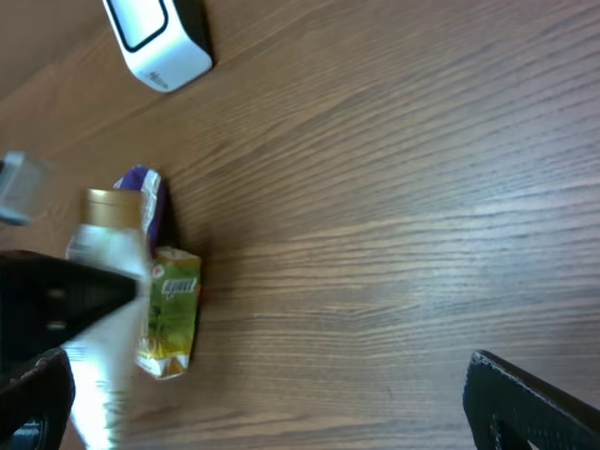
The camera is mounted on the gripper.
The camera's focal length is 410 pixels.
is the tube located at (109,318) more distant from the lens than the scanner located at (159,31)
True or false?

False.

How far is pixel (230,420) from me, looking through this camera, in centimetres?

41.4 cm.

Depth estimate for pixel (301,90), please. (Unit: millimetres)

408 mm.

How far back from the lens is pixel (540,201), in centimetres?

30.5 cm.

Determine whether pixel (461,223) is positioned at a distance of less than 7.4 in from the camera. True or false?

False.

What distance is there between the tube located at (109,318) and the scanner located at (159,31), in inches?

12.2 in.

